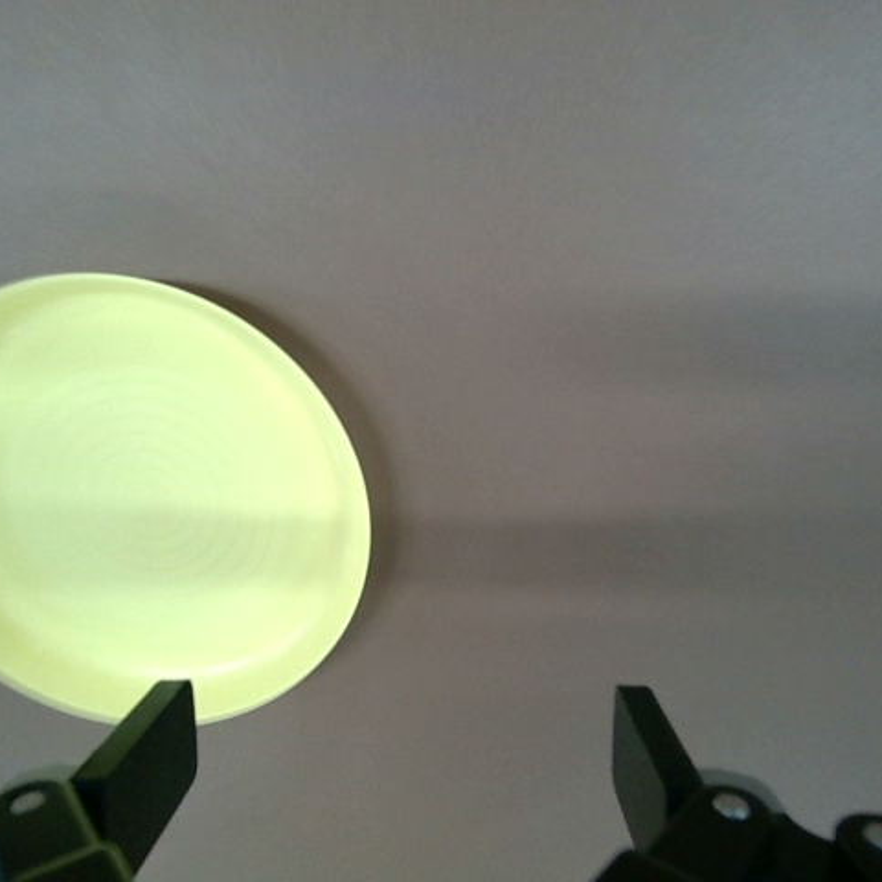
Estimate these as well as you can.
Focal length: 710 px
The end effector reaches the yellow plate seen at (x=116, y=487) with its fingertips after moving 4.9 inches to the left, 1.1 inches up and 4.9 inches forward.
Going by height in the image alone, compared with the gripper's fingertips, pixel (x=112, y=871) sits lower.
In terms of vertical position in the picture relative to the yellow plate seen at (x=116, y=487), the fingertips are further down.
